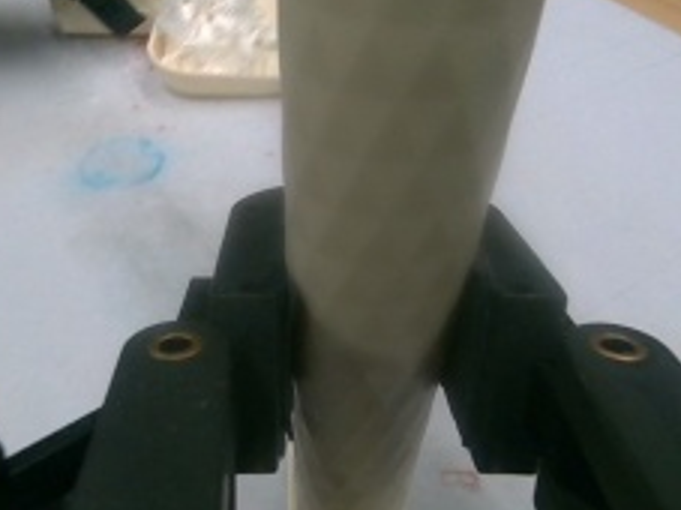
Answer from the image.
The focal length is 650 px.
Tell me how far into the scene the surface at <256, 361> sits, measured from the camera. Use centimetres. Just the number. 7.8
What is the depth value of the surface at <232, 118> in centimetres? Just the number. 39.9
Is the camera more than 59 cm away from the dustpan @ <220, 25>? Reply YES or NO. NO
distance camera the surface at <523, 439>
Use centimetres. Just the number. 8.3
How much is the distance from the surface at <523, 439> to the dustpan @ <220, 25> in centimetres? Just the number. 38.9
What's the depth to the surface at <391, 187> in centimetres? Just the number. 6.9
